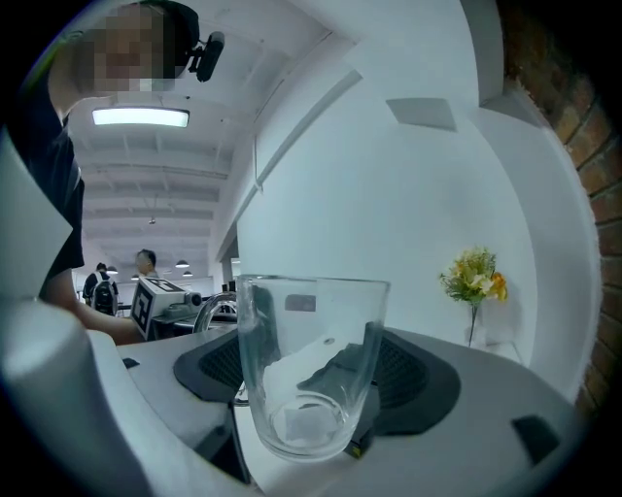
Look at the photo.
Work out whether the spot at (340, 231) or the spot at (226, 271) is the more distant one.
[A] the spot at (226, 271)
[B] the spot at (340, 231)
A
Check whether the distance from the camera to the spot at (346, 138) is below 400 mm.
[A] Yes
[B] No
B
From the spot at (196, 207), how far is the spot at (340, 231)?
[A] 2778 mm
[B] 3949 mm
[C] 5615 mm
B
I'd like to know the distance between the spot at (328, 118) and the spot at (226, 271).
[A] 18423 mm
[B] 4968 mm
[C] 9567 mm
B
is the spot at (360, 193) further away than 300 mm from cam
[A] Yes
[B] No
A
